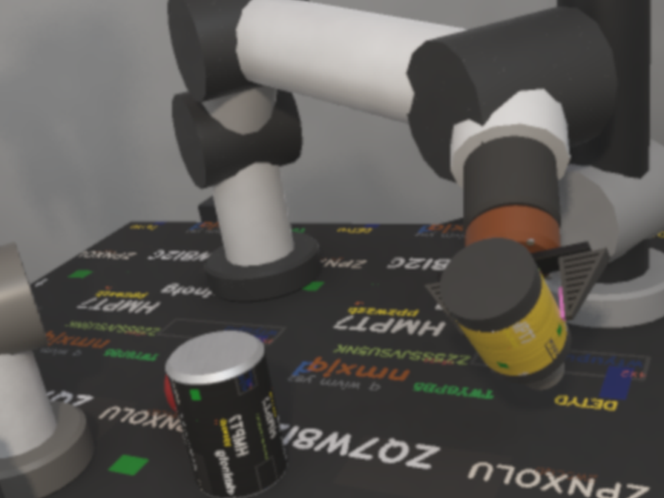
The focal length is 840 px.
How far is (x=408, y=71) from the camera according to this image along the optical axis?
0.663 metres

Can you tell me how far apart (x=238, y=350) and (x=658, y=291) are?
15.43 inches

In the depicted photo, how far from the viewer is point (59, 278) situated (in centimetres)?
112.3

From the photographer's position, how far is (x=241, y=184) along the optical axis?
927mm

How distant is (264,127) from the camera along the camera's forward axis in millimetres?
905

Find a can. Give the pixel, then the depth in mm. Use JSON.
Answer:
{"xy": [227, 414], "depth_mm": 589}

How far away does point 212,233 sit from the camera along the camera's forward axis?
1.195 meters

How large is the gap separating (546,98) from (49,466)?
18.34 inches

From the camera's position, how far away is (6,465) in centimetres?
64.5

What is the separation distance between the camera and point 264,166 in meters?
0.932

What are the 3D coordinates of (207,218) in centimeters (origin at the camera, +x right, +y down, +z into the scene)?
(-31.6, -7.8, 213.8)

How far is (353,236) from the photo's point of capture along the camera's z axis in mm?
1097

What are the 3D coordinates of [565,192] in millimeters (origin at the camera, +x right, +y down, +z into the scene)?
(203, -49, 762)
